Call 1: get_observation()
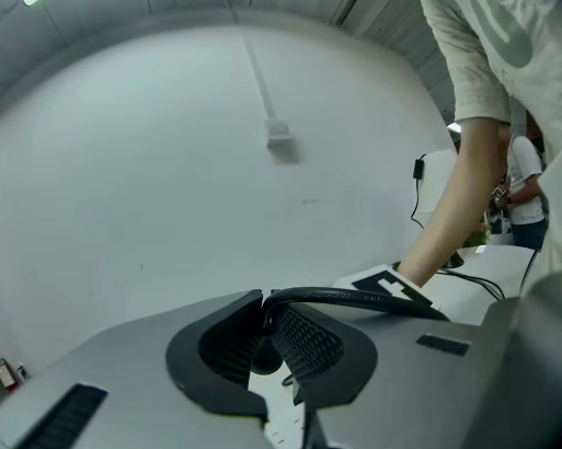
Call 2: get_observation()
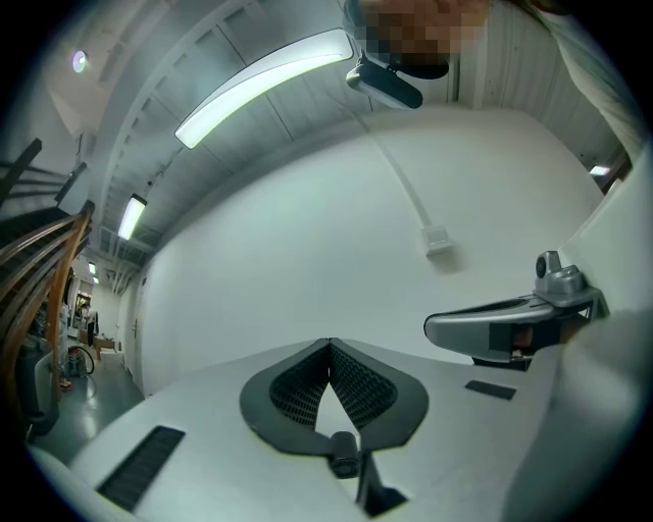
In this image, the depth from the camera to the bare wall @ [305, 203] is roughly 29.3 inches.
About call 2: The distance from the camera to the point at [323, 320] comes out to 20.2 inches.
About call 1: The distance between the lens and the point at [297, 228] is 21.9 inches.
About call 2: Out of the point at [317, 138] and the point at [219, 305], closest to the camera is the point at [219, 305].
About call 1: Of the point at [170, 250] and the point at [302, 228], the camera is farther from the point at [302, 228].
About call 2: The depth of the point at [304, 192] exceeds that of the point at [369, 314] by 12.1 inches.
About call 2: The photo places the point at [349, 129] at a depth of 35.1 inches.
